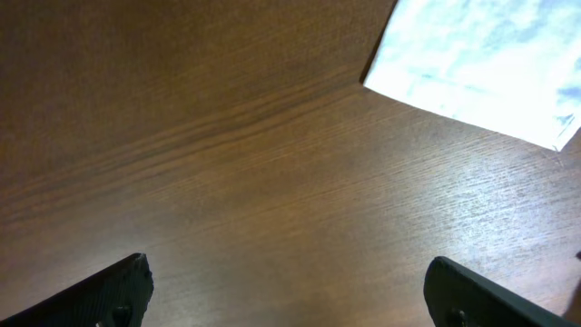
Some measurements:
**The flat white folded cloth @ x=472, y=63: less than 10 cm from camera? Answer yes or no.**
No

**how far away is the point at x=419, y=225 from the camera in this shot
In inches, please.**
10.9 in

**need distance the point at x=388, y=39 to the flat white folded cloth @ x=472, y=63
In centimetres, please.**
6.9 cm

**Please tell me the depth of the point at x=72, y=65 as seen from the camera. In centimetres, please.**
25.3 cm

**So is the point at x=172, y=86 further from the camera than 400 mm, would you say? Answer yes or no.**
No

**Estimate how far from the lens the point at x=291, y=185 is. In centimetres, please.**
27.3 cm

